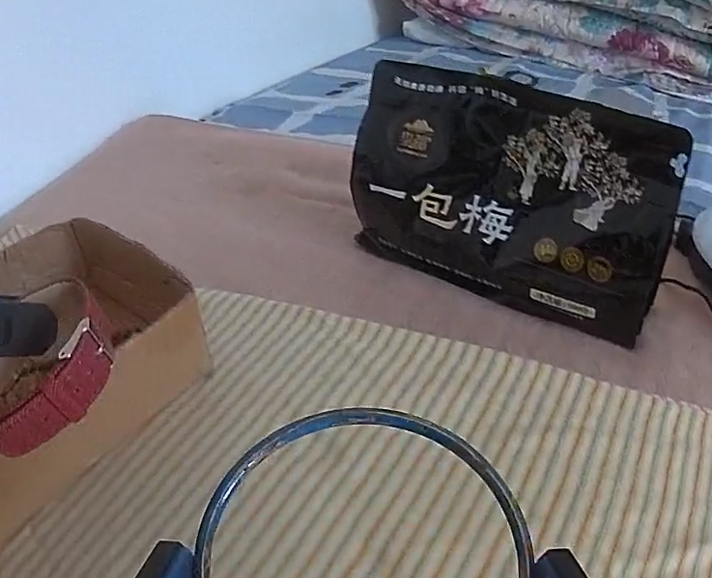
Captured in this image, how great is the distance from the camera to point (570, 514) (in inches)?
10.65

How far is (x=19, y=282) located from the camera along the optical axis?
1.300 feet

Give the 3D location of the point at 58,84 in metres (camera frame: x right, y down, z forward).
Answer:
(-0.338, -0.251, 0.602)

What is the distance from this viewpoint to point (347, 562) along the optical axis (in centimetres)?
25.6

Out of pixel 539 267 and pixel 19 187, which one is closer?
pixel 539 267

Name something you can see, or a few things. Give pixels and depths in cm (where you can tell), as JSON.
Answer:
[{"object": "box", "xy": [159, 344], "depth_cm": 31.3}, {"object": "thin dark blue bangle", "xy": [218, 498]}, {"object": "watch", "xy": [59, 382], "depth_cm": 15.9}]

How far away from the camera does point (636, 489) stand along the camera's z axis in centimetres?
27.9

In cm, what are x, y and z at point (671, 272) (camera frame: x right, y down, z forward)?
(26.3, -2.3, 45.0)

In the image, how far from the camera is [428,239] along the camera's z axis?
435 mm

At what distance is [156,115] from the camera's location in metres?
0.72

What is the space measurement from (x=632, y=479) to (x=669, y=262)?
24.9 centimetres

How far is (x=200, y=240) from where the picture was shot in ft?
1.63

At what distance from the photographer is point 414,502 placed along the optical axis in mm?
284

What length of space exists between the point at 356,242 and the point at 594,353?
0.684 feet

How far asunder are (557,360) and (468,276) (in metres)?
0.09

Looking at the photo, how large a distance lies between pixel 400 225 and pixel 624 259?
166 millimetres

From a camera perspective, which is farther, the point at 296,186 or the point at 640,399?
the point at 296,186

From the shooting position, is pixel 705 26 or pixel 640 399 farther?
pixel 705 26
